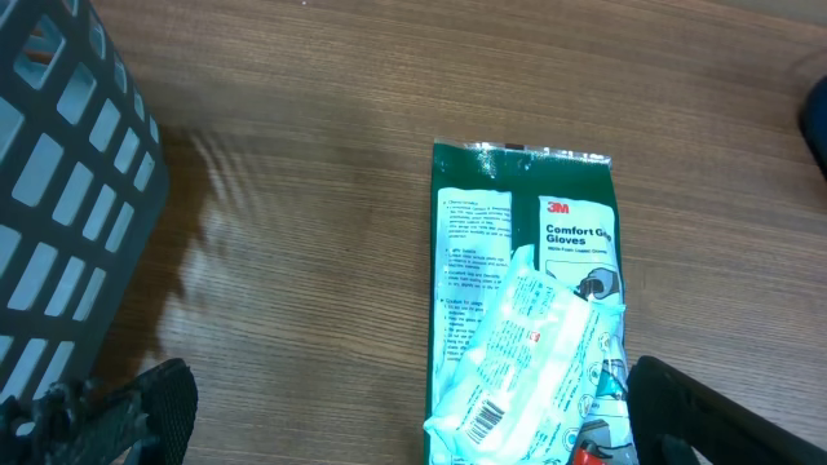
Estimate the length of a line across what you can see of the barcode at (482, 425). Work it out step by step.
Physical size ≈ 2.1 cm
Edges: (474, 440), (494, 406)
Size in pixels = sqrt((494 - 474)^2 + (440 - 406)^2) = 39 px
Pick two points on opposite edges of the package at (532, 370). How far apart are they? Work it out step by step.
Physical size ≈ 7.2 cm
Edges: (472, 339), (591, 401)
Size in pixels = sqrt((591 - 472)^2 + (401 - 339)^2) = 134 px
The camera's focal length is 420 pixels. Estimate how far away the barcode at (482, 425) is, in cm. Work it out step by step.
Depth = focal length * physical size / size in pixels = 420 * 2.1 / 39 = 22.6 cm
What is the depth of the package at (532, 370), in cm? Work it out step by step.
Depth = focal length * physical size / size in pixels = 420 * 7.2 / 134 = 22.6 cm
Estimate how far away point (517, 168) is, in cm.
31.2
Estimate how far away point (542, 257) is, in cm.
28.0
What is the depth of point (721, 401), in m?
0.069
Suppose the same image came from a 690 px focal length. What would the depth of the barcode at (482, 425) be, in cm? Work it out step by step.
Depth = focal length * physical size / size in pixels = 690 * 2.1 / 39 = 37.2 cm
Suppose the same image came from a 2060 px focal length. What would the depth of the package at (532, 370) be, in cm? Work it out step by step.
Depth = focal length * physical size / size in pixels = 2060 * 7.2 / 134 = 110.7 cm
